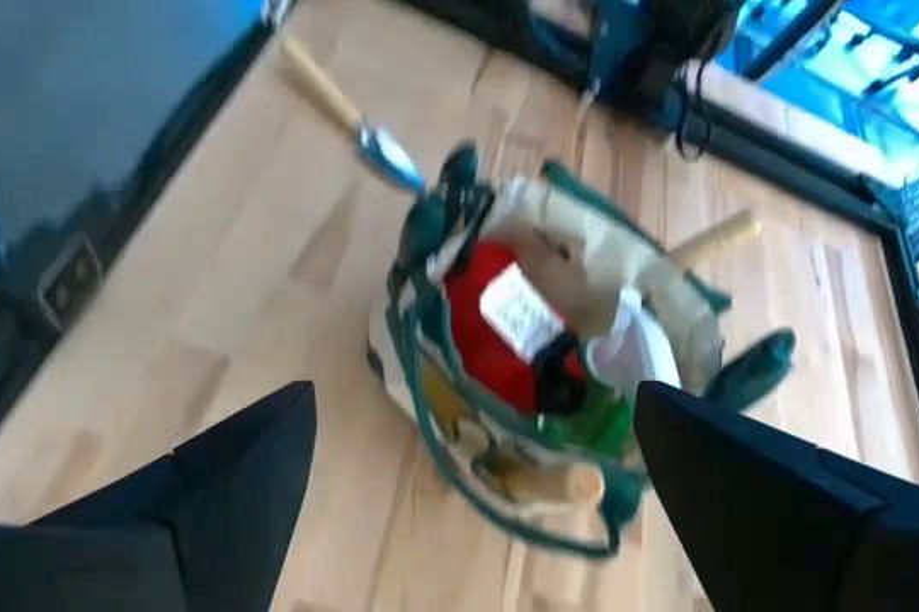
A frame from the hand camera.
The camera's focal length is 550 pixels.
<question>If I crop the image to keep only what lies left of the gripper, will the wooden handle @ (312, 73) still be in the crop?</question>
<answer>yes</answer>
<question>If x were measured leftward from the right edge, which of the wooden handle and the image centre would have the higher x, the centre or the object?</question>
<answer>the object</answer>
